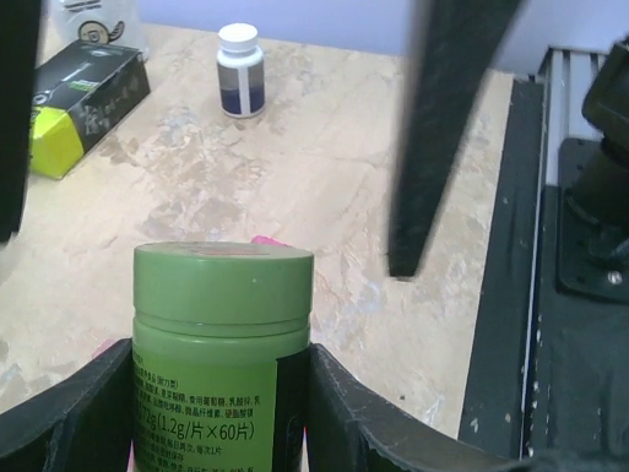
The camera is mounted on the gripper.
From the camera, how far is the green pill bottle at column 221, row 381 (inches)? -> about 4.4 in
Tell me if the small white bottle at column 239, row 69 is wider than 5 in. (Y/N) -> N
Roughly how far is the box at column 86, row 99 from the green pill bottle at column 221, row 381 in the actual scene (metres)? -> about 0.462 m
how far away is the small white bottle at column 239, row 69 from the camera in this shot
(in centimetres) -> about 49.5 cm
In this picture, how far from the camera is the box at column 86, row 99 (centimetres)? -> about 49.3 cm
